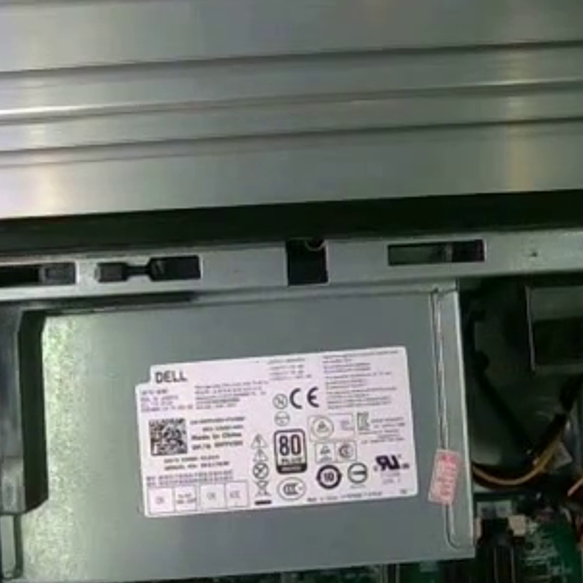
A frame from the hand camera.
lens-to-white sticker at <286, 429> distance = 21.6 centimeters
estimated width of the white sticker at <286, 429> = 4.2 centimeters
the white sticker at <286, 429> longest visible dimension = 7.7 centimeters
